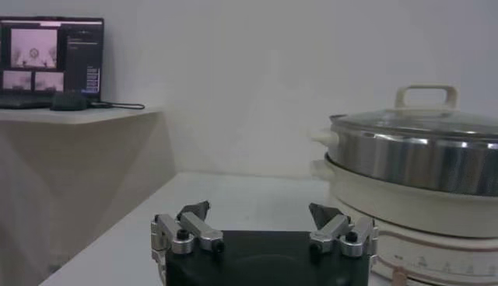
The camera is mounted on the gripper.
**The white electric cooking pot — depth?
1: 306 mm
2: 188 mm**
1

